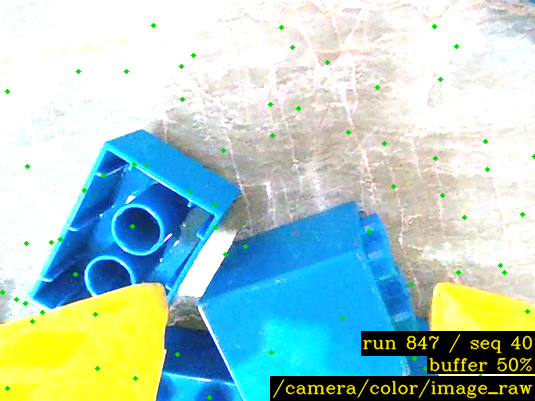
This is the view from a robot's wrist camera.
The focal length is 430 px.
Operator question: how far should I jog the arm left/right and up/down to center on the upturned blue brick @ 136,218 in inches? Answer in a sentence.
Move 1.6 in to the left and 0.3 in up.
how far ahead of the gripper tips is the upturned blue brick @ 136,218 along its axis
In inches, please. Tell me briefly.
Around 0.8 in forward.
